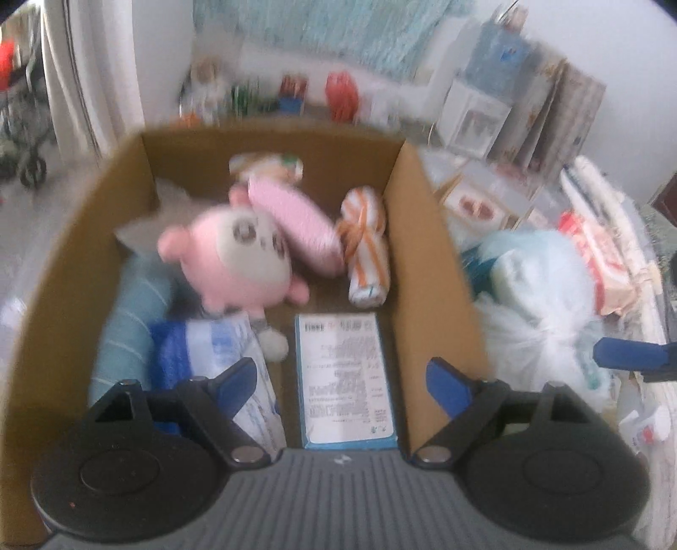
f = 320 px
1. Give the depth of the point at (516, 78) relative to the camera.
47.1 inches from the camera.
2. How much more depth does the point at (73, 224) have than the point at (193, 425)?
The point at (73, 224) is farther by 4.3 inches.
3. Can you estimate how far the point at (516, 78) is from the point at (207, 274)?
Looks like 69.1 inches.
